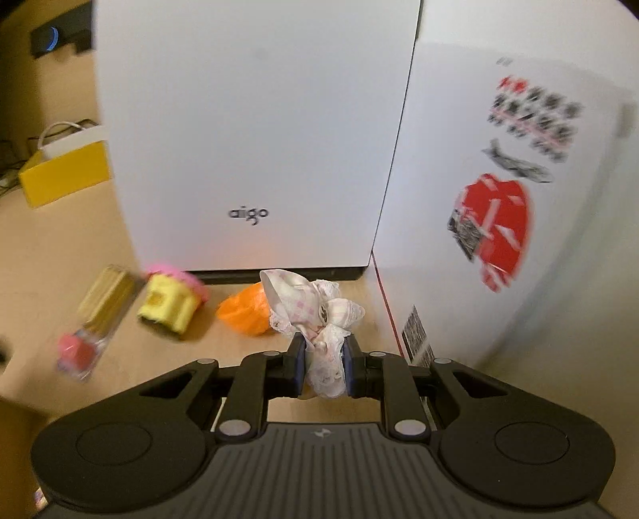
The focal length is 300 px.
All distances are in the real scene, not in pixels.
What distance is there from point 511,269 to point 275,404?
0.167m

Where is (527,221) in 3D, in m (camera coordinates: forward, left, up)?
(0.078, -0.064, 0.016)

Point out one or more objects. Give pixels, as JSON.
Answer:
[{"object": "lace cloth", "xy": [315, 319]}]

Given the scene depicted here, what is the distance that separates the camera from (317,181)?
186 millimetres

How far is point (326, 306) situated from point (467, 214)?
83 millimetres

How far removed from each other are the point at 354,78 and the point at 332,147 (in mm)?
46

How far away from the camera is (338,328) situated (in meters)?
0.140

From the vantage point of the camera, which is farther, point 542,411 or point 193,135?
point 193,135

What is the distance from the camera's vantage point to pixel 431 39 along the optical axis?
0.124 metres

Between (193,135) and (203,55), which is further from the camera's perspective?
(193,135)

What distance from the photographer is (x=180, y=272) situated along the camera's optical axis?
208mm

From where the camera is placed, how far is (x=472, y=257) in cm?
11.1

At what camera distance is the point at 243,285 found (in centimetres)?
26.0

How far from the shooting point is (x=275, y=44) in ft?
0.403

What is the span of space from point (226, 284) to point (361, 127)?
0.177 metres

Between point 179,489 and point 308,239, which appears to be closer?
point 179,489

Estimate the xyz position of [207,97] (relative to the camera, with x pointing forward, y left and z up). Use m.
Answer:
(0.138, 0.067, 0.099)

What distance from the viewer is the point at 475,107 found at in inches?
3.91
